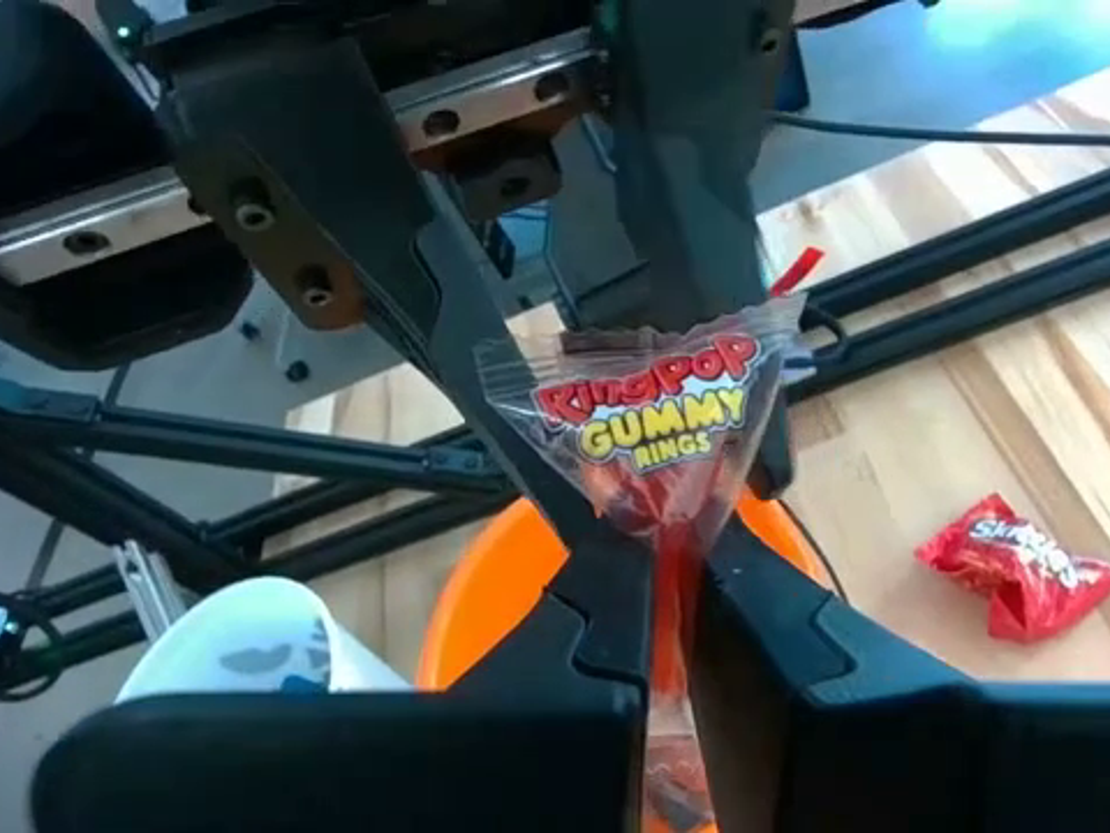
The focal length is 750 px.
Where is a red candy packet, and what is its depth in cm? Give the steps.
Location: (1046, 586)
Opposite edges: (968, 512), (1072, 623)
Size in pixels = sqrt((1072 - 968)^2 + (623 - 512)^2) = 152 px
Physical size: about 6.9 cm
Distance = focal length * physical size / size in pixels = 750 * 6.9 / 152 = 34.0 cm
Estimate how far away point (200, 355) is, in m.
2.447
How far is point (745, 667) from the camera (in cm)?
7.2
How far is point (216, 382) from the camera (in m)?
2.300
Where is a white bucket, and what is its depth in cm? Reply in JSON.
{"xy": [260, 639], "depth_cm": 43.5}
